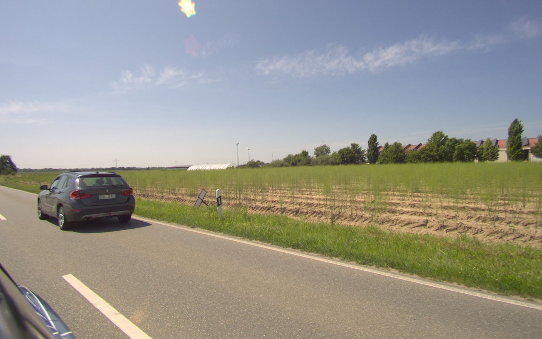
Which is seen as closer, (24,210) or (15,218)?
(15,218)

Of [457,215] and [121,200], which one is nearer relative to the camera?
[121,200]

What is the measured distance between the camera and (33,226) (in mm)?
8106

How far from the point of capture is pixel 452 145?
74.2 metres

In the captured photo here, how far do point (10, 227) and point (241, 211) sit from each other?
6766mm

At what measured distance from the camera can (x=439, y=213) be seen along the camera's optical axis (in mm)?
9269

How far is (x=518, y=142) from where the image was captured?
66806mm

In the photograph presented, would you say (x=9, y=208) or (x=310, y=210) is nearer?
(x=310, y=210)

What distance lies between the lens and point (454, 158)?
73.5 m

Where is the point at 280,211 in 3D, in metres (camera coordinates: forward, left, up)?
(11.13, -0.52, -1.63)

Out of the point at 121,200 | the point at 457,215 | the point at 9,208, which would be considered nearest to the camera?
the point at 121,200

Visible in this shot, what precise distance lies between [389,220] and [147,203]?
6715 millimetres

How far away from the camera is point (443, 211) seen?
30.7 ft

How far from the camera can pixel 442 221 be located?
7488 millimetres

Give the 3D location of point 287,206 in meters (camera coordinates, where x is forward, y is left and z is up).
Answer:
(13.34, -0.96, -1.76)

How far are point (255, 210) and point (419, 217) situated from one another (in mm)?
6334

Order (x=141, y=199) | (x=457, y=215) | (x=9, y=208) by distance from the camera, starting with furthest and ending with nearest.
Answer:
(x=9, y=208), (x=457, y=215), (x=141, y=199)

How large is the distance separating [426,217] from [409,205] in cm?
374

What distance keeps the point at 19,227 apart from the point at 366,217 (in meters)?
10.2

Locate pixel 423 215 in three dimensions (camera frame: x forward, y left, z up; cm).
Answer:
(956, -530, -154)

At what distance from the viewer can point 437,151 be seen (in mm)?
77417

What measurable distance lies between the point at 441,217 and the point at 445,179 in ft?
19.5

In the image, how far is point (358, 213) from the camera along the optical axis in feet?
29.9
